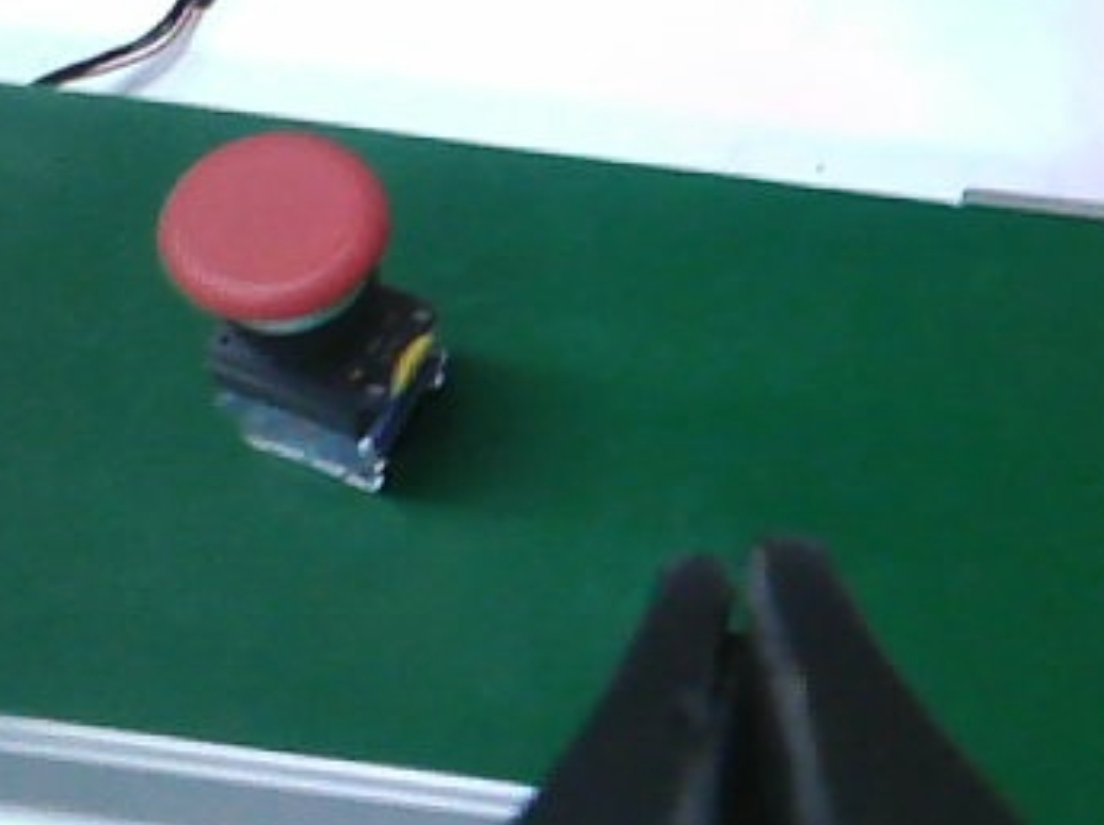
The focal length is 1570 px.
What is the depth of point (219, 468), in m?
0.32
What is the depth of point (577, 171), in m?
0.37
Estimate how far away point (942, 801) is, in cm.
7.8
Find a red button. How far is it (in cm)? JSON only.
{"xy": [273, 231], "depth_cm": 27.0}
